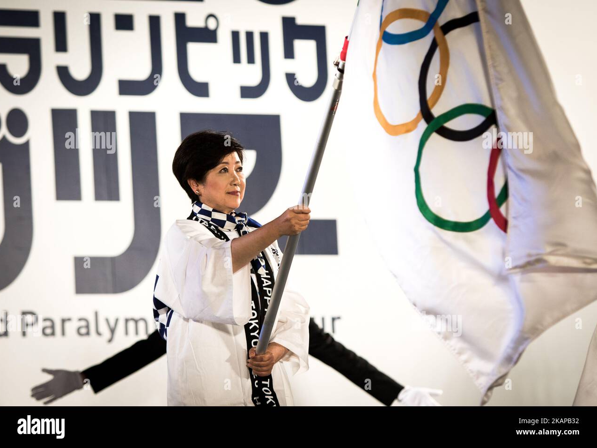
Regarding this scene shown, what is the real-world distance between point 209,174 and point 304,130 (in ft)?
2.04

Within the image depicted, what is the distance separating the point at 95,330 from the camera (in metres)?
2.55

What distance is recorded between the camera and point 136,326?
8.46 feet

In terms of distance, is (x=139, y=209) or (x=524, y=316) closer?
(x=524, y=316)

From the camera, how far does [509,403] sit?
2828mm

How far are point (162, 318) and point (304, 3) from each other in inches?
54.3

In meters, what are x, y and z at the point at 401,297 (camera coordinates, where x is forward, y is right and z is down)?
(2.78, 0.39, 0.28)

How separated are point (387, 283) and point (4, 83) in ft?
5.12

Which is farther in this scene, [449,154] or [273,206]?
[273,206]

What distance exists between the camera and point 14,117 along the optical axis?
2629mm

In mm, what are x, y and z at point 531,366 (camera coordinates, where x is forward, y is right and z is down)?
(2858, 896, 546)

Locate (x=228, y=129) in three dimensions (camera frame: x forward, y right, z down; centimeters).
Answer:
(273, -26, -35)

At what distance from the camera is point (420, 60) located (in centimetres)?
203

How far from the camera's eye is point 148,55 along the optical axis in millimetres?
2732

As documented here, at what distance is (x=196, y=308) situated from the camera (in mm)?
2070

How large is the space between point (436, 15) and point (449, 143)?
0.36m

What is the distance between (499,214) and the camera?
1981 mm

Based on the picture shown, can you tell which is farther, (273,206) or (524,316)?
(273,206)

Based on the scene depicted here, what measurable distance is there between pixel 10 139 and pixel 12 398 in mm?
889

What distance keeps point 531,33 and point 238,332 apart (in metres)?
1.16

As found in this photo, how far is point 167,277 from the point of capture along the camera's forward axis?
2.16 metres
